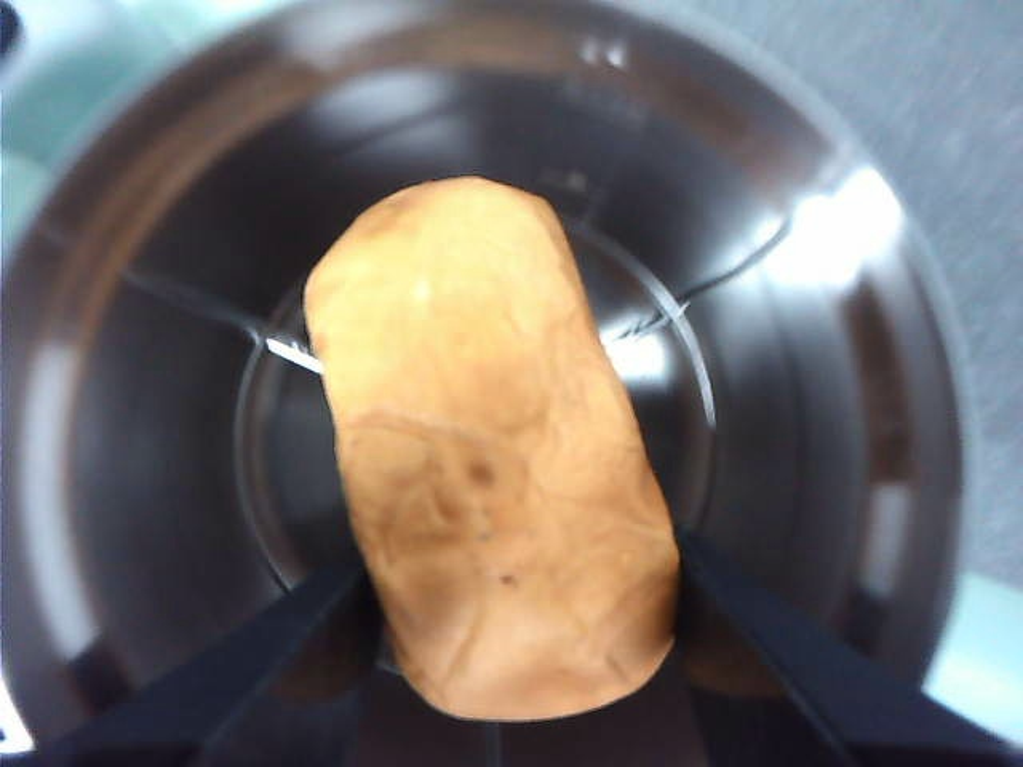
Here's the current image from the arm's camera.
Question: Tell me how long the potato is, end to end. Answer in a sentence.
Answer: That's around 9 cm.

Question: Give your best guess for how wide the potato is. Tell me briefly.
Answer: About 4 cm.

Question: In this picture, how far from the camera is the potato? Tell me briefly.
Answer: Looks like 10 cm.

